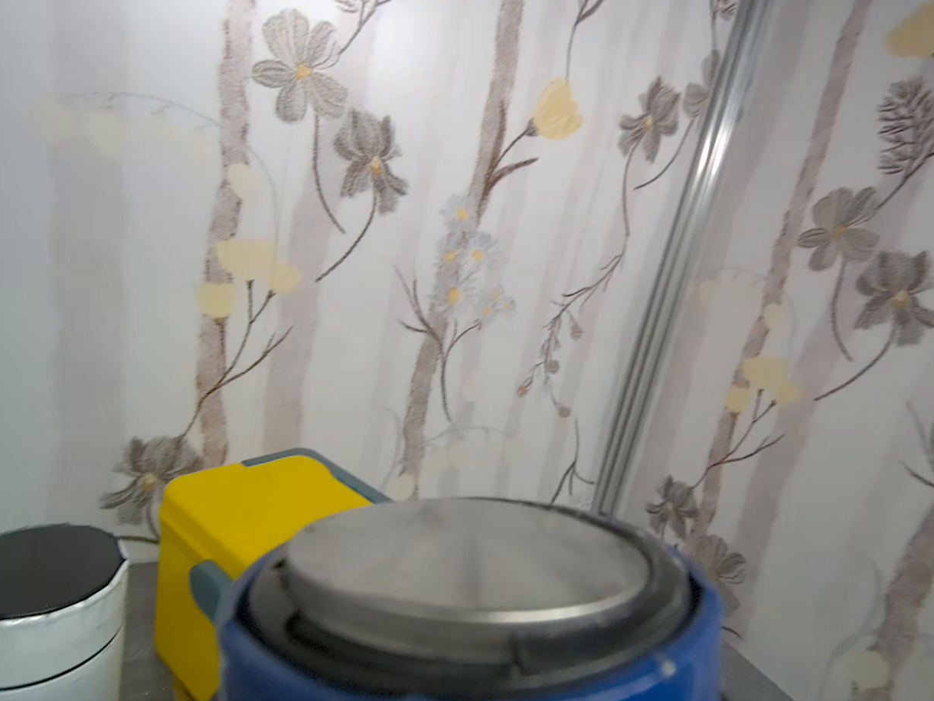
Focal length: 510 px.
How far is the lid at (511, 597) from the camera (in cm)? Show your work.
True span ~ 6.0 cm
Opposite edges: (249, 597), (690, 597)
Apparent span = 690 - 249 = 441 px
Distance = focal length * true span / apparent span = 510 * 6.0 / 441 = 6.9 cm
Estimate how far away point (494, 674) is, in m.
0.055
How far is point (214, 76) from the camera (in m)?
0.493
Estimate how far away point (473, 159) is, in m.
0.652
